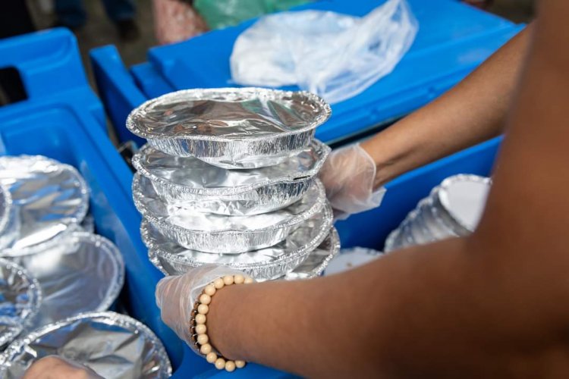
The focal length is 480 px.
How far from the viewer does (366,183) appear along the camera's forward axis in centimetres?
82

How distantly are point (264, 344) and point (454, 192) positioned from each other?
2.24 feet

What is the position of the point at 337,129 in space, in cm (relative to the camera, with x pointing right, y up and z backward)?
(12, 13, -103)

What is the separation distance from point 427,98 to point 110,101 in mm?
847

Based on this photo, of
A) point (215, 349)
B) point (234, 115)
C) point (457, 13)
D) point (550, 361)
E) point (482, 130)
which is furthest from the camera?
point (457, 13)

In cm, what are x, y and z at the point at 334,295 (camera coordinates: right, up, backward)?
(4, -9, -39)

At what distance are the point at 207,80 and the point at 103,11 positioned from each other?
2.58 metres

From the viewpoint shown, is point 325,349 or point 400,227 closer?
point 325,349

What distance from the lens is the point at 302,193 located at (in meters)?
0.65

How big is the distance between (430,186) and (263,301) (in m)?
0.72

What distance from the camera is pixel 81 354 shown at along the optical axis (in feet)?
2.45

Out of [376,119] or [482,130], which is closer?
[482,130]

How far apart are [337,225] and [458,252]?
665 mm

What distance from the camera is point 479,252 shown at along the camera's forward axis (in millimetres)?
306

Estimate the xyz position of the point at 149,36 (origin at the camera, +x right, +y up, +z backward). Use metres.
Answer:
(-0.84, 0.96, -2.98)

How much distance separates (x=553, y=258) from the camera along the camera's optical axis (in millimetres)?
276

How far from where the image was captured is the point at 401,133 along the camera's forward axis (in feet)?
2.64

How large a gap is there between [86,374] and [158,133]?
11.8 inches

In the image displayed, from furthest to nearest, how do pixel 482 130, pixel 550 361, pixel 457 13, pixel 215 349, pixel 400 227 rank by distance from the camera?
pixel 457 13 → pixel 400 227 → pixel 482 130 → pixel 215 349 → pixel 550 361

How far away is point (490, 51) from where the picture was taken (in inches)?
48.3

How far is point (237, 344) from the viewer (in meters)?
0.49

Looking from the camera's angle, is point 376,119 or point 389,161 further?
point 376,119

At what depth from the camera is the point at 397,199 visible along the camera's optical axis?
105 cm
